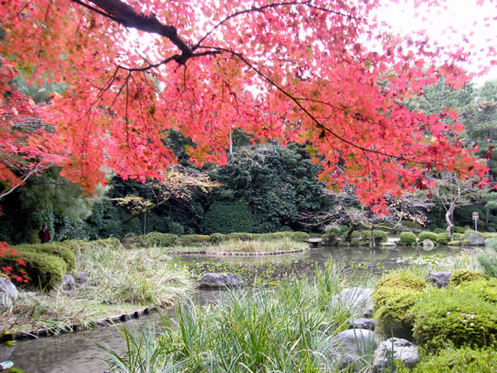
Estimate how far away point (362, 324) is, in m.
3.155
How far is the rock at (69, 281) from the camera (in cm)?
541.4
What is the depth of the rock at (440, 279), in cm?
438.3
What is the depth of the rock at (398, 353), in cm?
231.2
